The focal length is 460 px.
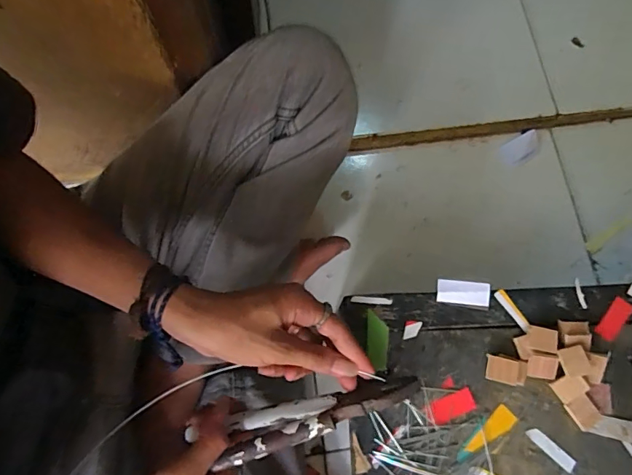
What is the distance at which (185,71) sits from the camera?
0.46 metres

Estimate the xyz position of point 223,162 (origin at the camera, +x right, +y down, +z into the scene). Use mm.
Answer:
(-88, -71, 436)

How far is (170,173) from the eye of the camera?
0.45 m

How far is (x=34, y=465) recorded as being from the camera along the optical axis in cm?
38.1

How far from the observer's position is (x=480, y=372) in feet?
1.27

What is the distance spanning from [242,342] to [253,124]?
197 millimetres

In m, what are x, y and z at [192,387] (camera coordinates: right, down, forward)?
(-0.136, 0.165, 0.504)

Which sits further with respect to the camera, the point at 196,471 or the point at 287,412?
the point at 287,412

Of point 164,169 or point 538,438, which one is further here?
point 164,169

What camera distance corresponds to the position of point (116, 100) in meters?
0.49

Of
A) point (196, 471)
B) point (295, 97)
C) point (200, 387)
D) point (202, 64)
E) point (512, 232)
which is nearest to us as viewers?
point (196, 471)

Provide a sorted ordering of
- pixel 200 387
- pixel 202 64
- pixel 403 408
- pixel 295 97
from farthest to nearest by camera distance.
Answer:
1. pixel 200 387
2. pixel 202 64
3. pixel 295 97
4. pixel 403 408

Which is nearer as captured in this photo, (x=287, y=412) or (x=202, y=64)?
(x=287, y=412)

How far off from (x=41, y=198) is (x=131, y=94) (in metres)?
0.16

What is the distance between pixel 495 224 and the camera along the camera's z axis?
2.077 feet

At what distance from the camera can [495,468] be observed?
1.214 feet

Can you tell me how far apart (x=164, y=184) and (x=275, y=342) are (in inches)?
8.20

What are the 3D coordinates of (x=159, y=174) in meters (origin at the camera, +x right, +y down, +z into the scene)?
(-0.157, -0.063, 0.459)

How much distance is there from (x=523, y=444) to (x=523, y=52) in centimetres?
54.6

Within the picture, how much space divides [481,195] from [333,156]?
0.29 m

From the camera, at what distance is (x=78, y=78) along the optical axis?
0.45 meters

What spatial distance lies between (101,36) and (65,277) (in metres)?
0.21

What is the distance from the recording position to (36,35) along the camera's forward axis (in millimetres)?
391
